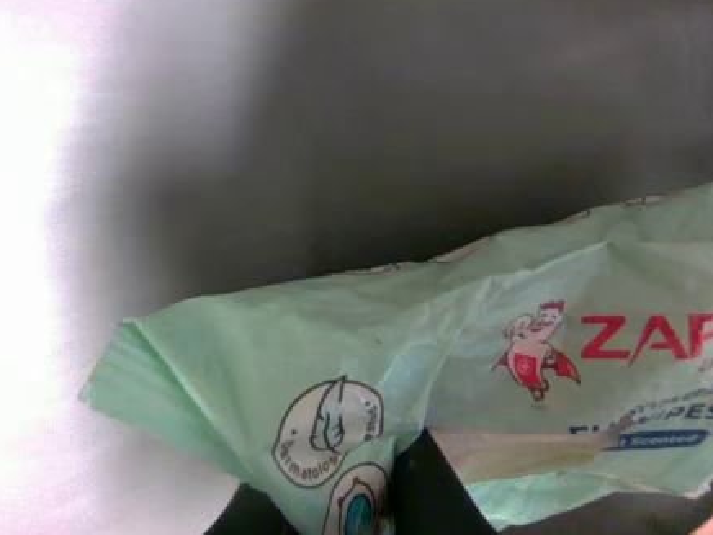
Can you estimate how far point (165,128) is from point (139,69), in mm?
8 mm
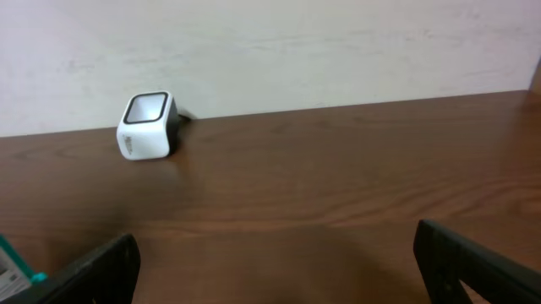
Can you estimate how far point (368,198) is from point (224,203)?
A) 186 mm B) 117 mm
A) 186 mm
